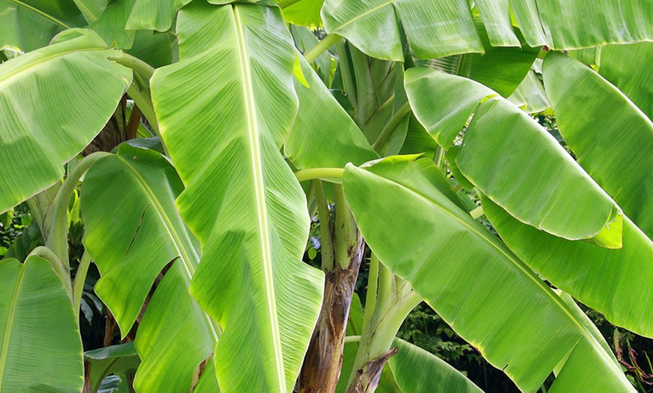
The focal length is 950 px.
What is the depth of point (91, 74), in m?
3.167
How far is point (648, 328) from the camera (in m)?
2.984
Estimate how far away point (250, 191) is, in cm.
279.5
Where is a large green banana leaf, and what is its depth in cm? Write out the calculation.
Location: (512, 158)
Edges: (407, 71), (618, 245)
Size in pixels = sqrt((618 - 407)^2 + (245 - 71)^2) = 273 px
Physical size ≈ 90.0 cm
Distance from the camera = focal length * physical size / size in pixels = 950 * 90.0 / 273 = 313.2 cm
